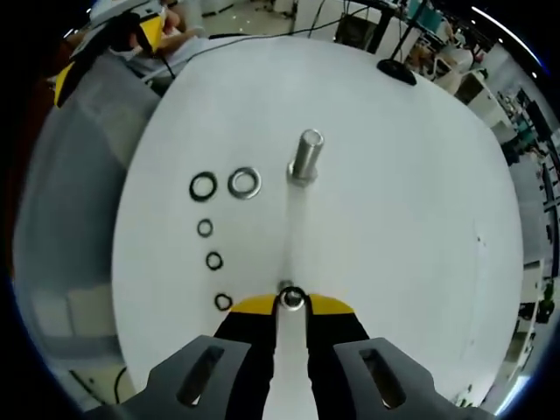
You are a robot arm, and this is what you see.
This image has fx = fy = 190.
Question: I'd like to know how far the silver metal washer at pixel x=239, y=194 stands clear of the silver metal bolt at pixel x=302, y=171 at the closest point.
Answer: 0.03 meters

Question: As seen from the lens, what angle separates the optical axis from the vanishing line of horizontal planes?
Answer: 74°

